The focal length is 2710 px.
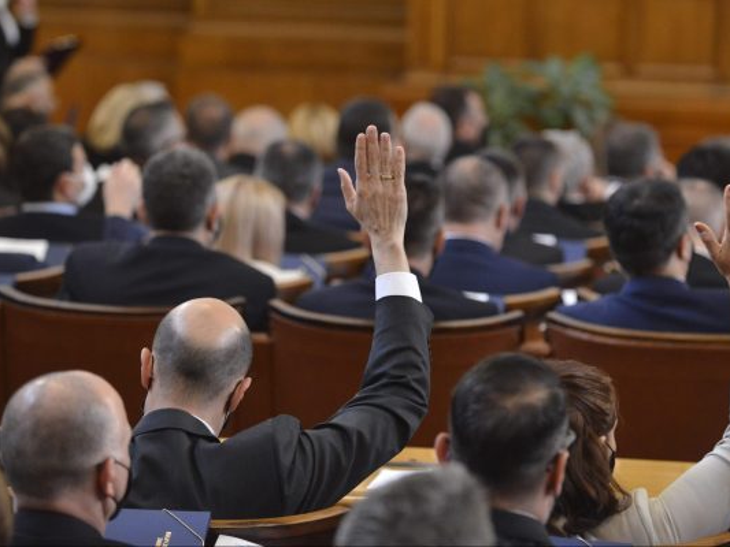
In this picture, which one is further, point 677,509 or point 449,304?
point 449,304

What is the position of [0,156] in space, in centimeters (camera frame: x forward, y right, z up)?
(1311, -176, 57)

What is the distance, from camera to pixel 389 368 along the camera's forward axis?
5.44 m

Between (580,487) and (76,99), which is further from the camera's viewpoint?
(76,99)

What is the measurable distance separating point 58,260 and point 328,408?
8.23 ft

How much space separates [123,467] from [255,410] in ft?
13.2

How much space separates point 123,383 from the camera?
8163 mm

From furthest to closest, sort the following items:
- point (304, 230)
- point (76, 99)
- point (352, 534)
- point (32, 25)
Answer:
1. point (76, 99)
2. point (32, 25)
3. point (304, 230)
4. point (352, 534)

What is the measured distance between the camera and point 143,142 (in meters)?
13.3

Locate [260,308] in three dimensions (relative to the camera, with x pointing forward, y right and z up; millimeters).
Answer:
(8669, -333, -112)

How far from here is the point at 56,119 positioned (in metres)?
23.7

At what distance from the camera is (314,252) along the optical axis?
11.1 meters

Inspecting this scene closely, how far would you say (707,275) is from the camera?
9.31 metres

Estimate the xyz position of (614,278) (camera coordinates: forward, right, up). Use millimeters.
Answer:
(9326, 859, -17)

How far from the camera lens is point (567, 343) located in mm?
7820

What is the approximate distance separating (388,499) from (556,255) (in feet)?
24.9

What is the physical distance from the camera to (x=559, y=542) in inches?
178

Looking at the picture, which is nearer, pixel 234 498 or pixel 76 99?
pixel 234 498

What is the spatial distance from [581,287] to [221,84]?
40.3 ft

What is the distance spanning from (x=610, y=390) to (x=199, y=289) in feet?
12.0

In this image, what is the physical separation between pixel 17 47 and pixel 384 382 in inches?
557

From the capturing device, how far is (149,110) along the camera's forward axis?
13422 millimetres

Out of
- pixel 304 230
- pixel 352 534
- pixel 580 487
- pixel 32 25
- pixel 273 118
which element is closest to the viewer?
pixel 352 534
